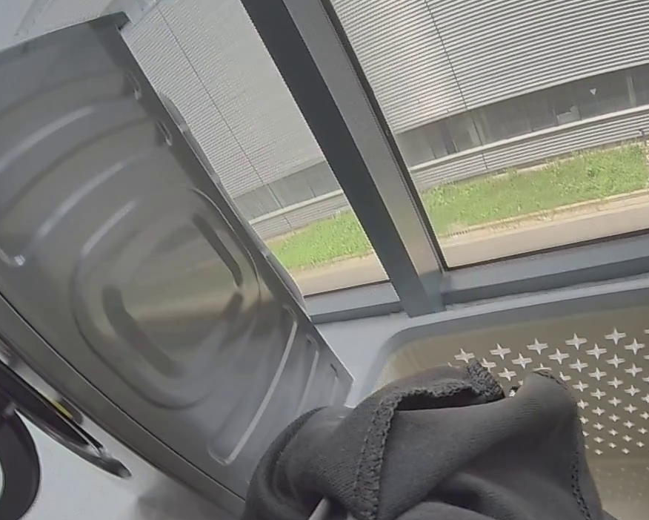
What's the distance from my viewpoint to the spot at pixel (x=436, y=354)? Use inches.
15.7
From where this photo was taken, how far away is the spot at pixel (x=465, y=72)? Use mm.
619
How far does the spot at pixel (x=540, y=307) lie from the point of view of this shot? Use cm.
32.7
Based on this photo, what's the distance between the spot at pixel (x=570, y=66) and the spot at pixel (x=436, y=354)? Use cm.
55.0
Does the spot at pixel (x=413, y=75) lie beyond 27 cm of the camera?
yes
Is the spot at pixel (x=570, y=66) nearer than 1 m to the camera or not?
yes
